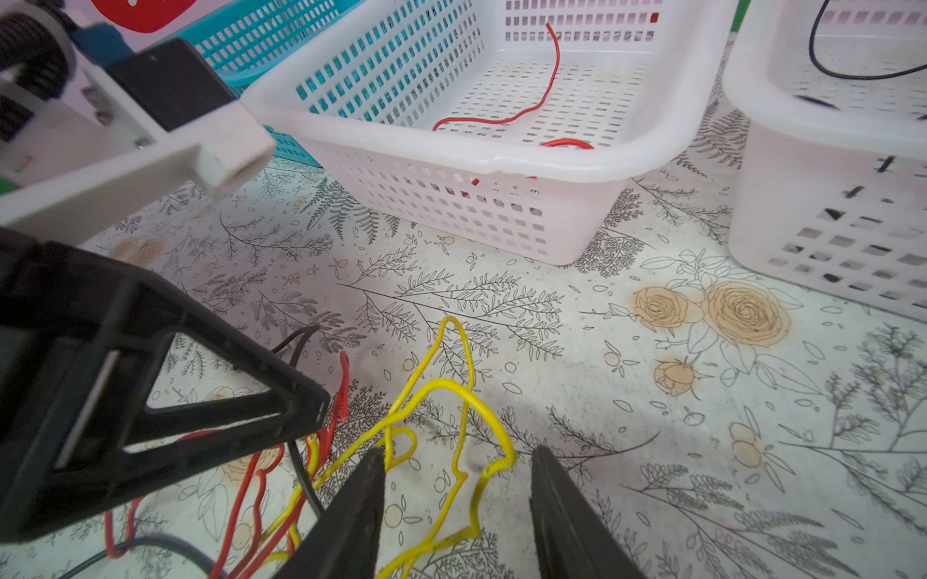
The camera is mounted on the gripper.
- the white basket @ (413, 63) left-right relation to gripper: left
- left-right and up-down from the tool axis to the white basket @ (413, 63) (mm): left: 39, then up: 123
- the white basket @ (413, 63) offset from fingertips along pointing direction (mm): 312
